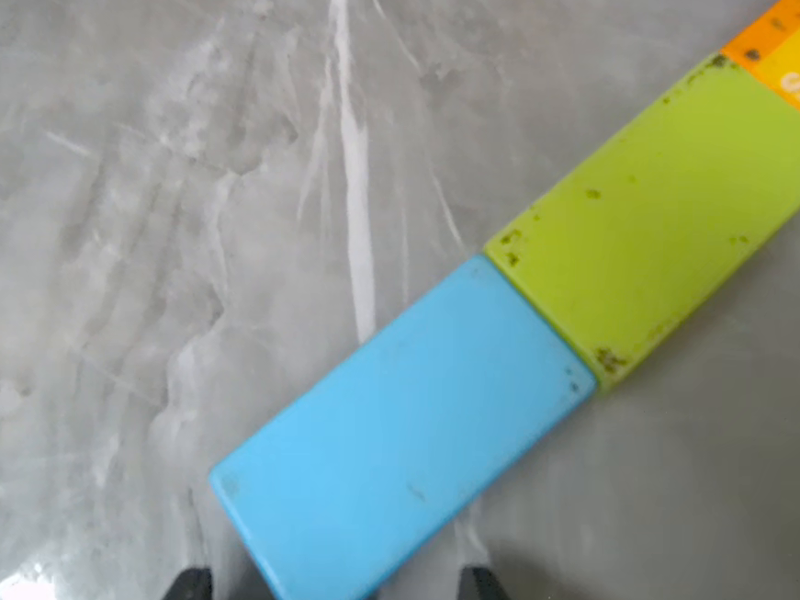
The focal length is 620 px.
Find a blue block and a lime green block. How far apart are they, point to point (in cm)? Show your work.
Blue block: at (385, 449), depth: about 9.6 cm
Lime green block: at (625, 246), depth: about 10.5 cm
Gap across the image: about 5.1 cm
Depth gap = 10.5 - 9.6 = 0.9 cm
Distance = sqrt(gap across the image^2 + depth gap^2) = sqrt(5.1^2 + 0.9^2) = 5.2 cm
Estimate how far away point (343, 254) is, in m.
0.126
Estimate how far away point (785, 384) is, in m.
0.108
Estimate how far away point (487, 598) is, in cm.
8.5
